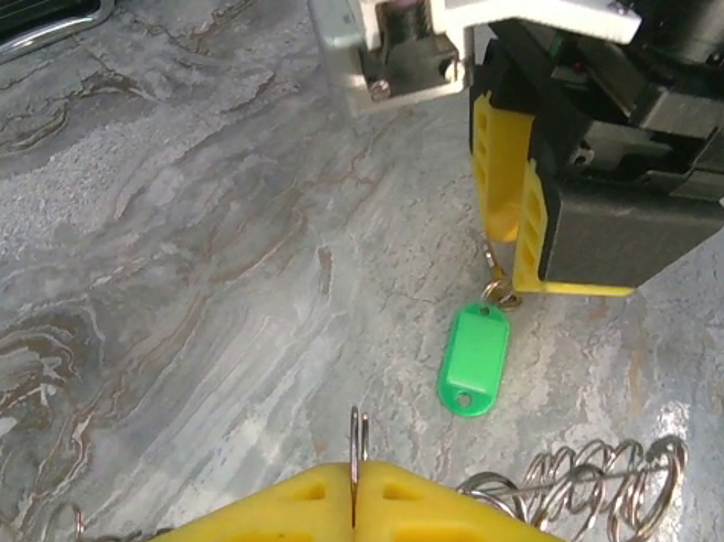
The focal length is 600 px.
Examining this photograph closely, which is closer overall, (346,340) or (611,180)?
(611,180)

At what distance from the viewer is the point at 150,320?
24.7cm

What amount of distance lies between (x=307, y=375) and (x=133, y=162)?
14.6 cm

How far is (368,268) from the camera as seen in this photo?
0.854ft

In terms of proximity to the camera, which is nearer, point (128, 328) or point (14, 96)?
point (128, 328)

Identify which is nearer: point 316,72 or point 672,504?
point 672,504

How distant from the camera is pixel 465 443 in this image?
21.9 centimetres

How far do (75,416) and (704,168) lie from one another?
22.7 cm

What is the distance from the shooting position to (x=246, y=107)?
12.41 inches

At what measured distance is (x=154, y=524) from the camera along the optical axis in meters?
0.204

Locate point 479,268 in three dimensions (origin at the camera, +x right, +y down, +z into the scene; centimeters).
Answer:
(5.0, -0.1, 26.0)

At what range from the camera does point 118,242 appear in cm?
26.9

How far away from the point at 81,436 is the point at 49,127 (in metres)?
0.174

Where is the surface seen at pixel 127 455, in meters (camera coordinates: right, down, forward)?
(-0.087, 0.068, 0.217)

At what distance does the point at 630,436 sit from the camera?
0.221m

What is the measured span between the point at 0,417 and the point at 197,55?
0.715 ft

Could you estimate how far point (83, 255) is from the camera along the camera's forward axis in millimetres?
265

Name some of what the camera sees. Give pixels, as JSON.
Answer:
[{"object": "thin keyring", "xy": [355, 440]}]
